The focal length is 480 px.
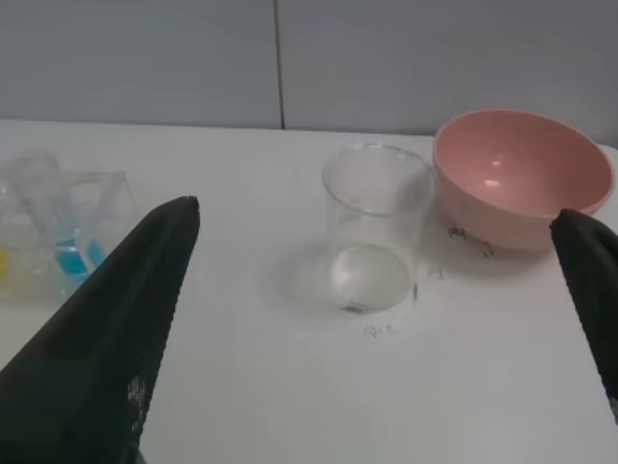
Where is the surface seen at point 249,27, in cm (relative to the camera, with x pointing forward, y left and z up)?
(47.6, 5.8, 20.1)

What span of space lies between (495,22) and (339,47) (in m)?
0.152

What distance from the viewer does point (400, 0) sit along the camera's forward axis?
443 mm

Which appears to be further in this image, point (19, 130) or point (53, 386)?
point (19, 130)

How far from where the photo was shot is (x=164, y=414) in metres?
0.320

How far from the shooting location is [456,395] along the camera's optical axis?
32.2 cm

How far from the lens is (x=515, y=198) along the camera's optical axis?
0.442 meters

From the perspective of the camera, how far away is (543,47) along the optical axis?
46.0 centimetres

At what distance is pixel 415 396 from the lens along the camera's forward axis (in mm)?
322

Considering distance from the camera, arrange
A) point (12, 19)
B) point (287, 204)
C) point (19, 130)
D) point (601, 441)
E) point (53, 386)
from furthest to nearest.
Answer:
point (19, 130), point (12, 19), point (287, 204), point (601, 441), point (53, 386)

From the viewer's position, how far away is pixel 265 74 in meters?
0.510

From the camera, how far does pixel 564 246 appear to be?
111 millimetres

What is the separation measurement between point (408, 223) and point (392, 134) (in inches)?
9.98

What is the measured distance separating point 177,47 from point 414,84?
248 mm

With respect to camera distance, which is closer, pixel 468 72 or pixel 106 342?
pixel 106 342

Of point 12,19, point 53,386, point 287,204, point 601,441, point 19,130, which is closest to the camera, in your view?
point 53,386

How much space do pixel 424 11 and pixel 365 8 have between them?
56 mm

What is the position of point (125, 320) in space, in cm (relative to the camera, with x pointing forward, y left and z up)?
(8.4, 3.1, -1.5)

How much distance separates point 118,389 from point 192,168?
0.445 metres

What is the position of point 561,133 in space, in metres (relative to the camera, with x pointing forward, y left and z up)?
(0.426, -0.232, 0.091)

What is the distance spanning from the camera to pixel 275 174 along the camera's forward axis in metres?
0.496

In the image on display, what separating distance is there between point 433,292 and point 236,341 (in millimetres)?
161

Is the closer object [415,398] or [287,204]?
[415,398]
